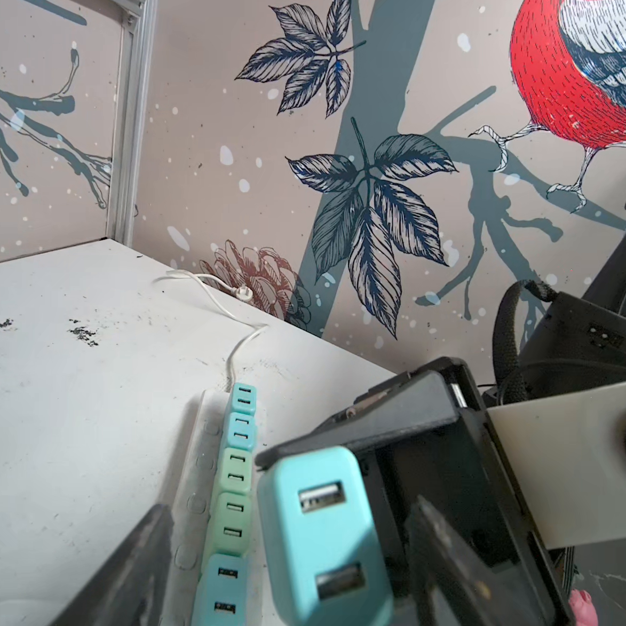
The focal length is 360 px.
Q: Placing a thin print of this photo face up on a lightbox and looking down, which side would the white power strip appear on: left or right?
A: Left.
Q: Is it correct to say that the plug sits nearer to the camera than the white power strip?
A: Yes.
Q: If the plug and the white power strip traded places, would the white power strip end up to the left or right of the plug?
A: Right.
Q: Suppose the plug and the white power strip were shifted, keeping their distances from the camera, so it looked straight through both. Which would be in front, the white power strip or the plug?
A: The plug.
